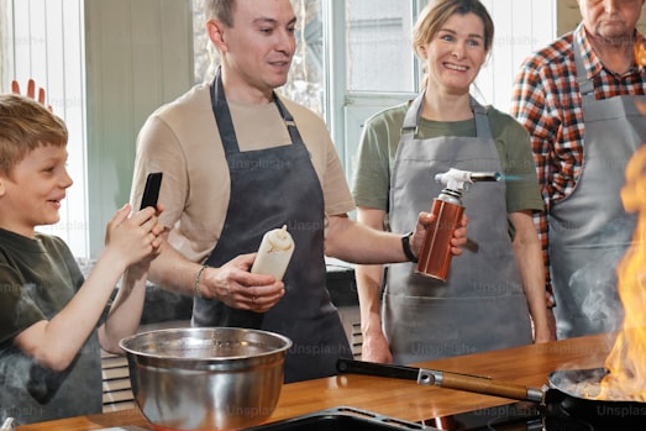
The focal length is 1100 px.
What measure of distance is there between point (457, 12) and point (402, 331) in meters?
1.03

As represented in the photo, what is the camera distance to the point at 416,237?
9.79 feet

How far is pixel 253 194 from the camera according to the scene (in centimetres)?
292

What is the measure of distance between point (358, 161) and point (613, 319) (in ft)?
3.59

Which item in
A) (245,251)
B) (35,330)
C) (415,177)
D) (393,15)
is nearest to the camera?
(35,330)

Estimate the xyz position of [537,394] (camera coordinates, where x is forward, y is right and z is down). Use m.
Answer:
(1.92, 0.38, 0.32)

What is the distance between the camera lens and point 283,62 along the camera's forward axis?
295 cm

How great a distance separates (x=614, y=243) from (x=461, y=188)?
3.89 ft

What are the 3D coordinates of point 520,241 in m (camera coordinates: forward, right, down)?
(3.62, 0.66, 0.09)

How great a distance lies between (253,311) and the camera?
2.69 m

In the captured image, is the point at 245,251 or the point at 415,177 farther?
the point at 415,177

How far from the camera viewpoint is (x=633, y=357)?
2.10m

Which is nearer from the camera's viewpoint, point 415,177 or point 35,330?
point 35,330

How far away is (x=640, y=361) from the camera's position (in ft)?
6.82

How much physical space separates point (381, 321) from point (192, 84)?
3.77ft

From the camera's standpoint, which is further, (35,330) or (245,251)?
(245,251)

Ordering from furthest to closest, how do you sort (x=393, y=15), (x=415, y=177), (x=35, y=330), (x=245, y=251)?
(x=393, y=15) → (x=415, y=177) → (x=245, y=251) → (x=35, y=330)

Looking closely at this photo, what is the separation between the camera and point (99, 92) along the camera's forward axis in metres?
3.82

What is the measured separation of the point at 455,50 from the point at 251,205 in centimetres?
96

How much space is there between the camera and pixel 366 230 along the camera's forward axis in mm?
3164

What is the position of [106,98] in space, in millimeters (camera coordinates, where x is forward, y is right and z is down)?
(3842, -742, -403)

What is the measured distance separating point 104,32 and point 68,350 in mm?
1843

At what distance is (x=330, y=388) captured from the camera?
221 centimetres
